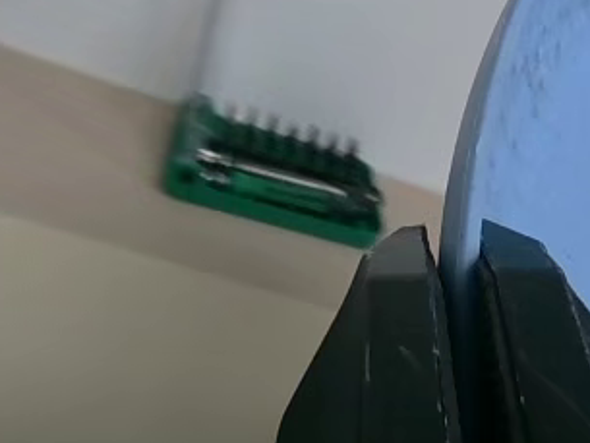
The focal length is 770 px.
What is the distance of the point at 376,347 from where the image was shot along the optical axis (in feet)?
0.229

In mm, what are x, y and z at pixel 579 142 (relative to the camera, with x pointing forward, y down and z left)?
(126, -13, -48)

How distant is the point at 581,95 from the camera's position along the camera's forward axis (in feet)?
0.419

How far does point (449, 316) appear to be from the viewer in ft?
0.269

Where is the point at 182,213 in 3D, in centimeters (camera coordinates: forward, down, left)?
(49.0, -0.5, 6.9)

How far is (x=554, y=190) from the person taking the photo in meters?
0.121

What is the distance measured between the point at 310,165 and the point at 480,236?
1.556 ft

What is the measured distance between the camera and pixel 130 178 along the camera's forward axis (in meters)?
0.499

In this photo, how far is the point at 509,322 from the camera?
7.2cm

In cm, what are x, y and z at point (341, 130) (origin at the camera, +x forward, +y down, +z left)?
(60.4, -7.2, -3.7)

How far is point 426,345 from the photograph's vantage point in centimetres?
6.9

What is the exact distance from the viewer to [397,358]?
69 mm

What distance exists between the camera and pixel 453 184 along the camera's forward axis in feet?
0.291

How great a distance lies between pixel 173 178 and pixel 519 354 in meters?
0.450
